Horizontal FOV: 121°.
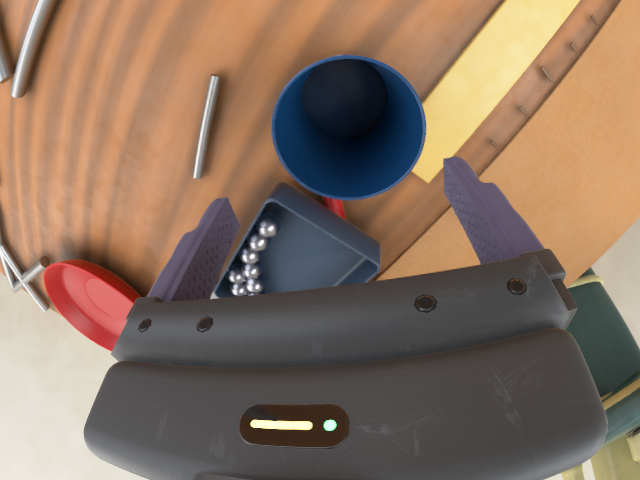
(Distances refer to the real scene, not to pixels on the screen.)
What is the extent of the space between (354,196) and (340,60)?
4.99 inches

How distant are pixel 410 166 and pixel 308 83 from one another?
12.7cm

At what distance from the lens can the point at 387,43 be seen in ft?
0.72

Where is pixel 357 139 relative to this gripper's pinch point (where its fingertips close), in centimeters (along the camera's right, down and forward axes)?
(2.6, -6.7, 11.1)

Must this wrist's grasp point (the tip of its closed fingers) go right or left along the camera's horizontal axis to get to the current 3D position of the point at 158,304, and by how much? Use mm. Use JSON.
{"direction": "left", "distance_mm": 53}

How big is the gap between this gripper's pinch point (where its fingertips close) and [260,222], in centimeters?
16.4

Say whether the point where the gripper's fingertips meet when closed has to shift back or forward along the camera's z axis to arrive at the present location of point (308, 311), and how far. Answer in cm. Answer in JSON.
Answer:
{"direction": "back", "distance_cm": 8.7}

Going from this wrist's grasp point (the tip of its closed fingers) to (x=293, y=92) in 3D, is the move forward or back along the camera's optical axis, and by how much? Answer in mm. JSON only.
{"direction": "forward", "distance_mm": 44}

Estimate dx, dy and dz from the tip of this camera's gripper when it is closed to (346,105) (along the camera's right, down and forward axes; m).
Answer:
(0.016, -0.094, 0.098)

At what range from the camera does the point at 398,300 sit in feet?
0.20

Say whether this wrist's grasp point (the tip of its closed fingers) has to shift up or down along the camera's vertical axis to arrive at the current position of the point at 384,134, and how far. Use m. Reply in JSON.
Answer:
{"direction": "up", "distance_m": 0.062}

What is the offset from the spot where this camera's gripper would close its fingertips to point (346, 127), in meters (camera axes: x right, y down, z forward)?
(0.017, -0.078, 0.111)

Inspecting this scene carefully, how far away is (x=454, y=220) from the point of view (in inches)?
12.58

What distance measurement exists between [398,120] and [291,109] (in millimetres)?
81

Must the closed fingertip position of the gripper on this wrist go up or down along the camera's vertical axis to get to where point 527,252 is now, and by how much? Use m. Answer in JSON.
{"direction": "down", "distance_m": 0.027}

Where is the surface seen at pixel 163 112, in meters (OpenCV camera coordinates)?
(-0.159, -0.130, 0.262)

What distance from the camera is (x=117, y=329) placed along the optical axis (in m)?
0.50

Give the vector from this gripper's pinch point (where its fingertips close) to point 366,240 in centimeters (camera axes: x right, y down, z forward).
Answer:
(3.9, 2.4, 15.2)

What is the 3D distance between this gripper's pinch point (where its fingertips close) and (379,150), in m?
0.10

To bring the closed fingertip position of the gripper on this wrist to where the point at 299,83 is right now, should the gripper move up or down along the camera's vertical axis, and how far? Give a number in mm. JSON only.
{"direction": "up", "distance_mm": 91}
